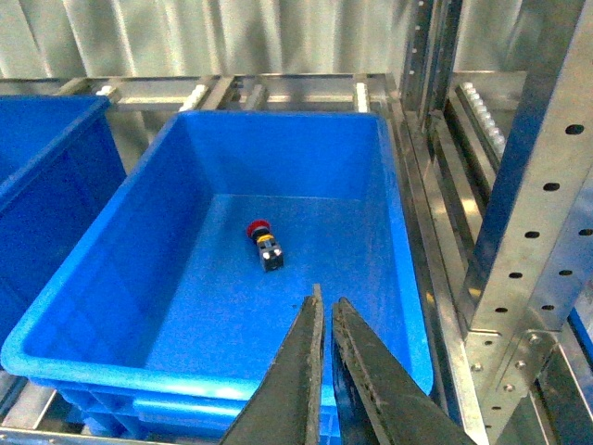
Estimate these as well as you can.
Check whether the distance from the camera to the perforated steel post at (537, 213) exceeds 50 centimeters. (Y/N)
N
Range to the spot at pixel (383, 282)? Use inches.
Approximately 15.4 inches.
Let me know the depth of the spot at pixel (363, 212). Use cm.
65.9 centimeters from the camera.
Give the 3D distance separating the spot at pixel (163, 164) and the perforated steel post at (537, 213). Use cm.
I'd say 47.8 centimeters.
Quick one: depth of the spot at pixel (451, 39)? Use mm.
Around 842 millimeters.
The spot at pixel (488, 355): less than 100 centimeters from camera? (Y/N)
Y
